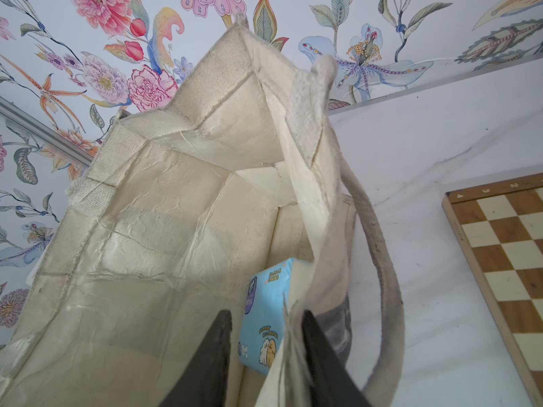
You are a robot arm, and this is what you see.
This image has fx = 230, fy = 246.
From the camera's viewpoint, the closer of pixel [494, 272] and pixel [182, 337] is pixel [494, 272].
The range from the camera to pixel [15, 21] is 16.8 inches.
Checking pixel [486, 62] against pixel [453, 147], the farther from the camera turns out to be pixel [486, 62].
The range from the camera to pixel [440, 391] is 9.8 inches.
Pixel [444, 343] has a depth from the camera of 10.3 inches.
